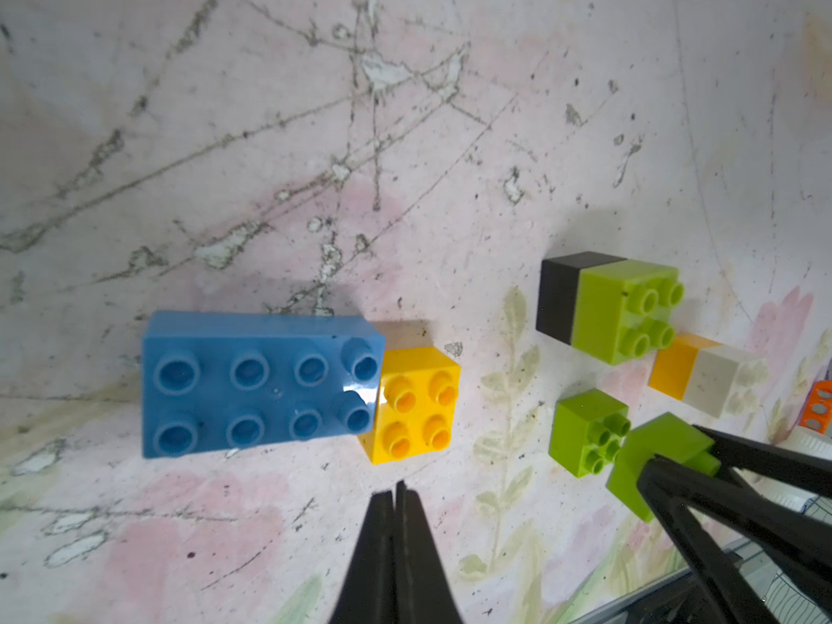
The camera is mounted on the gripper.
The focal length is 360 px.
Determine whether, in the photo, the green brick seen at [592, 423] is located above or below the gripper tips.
above
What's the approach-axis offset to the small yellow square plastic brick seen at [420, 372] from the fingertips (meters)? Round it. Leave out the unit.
0.04
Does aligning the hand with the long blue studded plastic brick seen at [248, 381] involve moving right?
nope
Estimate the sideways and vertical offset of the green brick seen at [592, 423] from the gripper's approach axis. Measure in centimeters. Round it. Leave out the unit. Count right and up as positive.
10, -4
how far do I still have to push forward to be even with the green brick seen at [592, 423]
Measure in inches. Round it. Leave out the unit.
3
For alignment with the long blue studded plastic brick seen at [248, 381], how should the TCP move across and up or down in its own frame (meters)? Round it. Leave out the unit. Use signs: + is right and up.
-0.04, 0.03
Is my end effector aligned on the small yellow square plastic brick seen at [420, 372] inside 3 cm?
yep
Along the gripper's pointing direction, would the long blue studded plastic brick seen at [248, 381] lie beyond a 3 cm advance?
nope
